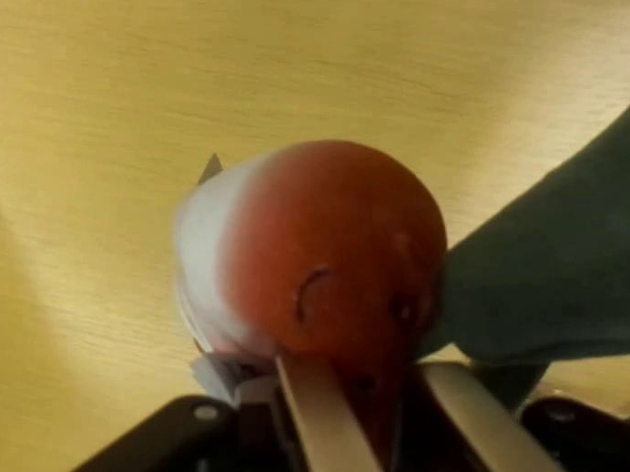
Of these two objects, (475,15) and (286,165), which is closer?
(286,165)

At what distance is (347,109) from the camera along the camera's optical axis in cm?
36.5

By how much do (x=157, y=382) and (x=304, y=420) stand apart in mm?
368

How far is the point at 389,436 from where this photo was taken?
0.14 m

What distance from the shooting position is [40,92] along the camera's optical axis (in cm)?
38.7

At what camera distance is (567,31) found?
13.30 inches

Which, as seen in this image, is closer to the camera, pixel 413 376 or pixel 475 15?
pixel 413 376

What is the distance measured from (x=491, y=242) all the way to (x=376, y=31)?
229mm

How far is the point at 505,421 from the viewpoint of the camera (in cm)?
11.5

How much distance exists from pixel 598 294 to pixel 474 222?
0.793 feet

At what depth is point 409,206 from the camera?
141mm

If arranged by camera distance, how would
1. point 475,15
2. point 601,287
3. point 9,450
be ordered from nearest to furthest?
point 601,287 < point 475,15 < point 9,450

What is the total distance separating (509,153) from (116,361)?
0.932ft

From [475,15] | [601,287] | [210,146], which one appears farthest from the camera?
[210,146]

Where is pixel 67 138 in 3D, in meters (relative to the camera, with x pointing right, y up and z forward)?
(-0.151, 0.060, 0.395)

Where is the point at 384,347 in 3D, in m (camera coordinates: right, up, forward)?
(0.013, -0.022, 0.136)

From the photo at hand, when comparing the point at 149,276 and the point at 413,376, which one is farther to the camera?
the point at 149,276

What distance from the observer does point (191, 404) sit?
116 mm

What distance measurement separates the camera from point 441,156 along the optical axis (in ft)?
1.21

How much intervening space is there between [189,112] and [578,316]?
0.28m

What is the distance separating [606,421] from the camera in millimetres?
127

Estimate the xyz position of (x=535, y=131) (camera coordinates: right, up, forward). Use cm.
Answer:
(10.7, 5.1, 35.6)

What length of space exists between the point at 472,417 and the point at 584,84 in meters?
0.27
